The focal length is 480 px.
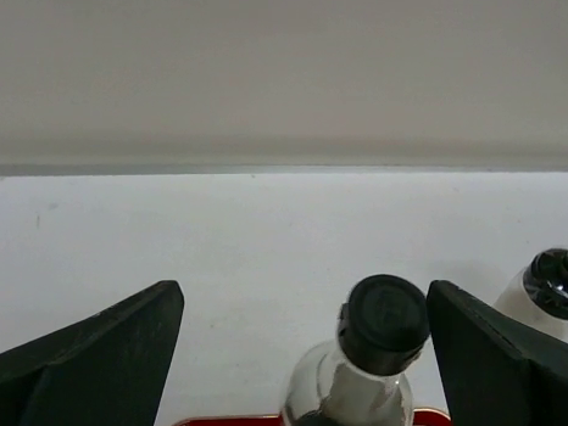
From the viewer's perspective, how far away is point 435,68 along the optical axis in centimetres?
51.6

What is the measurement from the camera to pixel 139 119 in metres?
0.543

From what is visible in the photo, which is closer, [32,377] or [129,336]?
[32,377]

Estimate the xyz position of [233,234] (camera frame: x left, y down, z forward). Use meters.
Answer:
(0.052, 0.023, 0.502)

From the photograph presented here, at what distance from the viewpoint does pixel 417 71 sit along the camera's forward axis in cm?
51.8

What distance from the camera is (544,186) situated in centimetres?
59.9

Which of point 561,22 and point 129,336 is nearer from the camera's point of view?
point 129,336

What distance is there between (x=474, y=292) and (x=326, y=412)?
32.4 centimetres

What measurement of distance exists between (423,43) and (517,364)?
472 mm

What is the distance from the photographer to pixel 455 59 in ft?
1.668

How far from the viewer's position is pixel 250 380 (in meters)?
0.396

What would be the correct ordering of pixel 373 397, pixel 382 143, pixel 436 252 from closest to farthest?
pixel 373 397 < pixel 436 252 < pixel 382 143

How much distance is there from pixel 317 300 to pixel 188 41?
27.9cm

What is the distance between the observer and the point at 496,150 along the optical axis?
0.616 meters

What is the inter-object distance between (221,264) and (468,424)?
0.385m

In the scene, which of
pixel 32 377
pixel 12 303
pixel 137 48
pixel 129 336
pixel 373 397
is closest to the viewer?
pixel 32 377

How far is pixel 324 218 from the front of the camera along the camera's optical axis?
0.527 metres

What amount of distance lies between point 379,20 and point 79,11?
27.6 cm

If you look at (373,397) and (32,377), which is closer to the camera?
(32,377)

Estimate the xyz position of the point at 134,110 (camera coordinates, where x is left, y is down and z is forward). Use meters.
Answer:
(0.160, -0.111, 0.532)

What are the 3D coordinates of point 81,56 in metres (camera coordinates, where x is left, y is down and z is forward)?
(0.194, -0.150, 0.477)

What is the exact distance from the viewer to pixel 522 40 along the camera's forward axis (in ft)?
1.630

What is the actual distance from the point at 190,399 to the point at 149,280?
0.412 feet
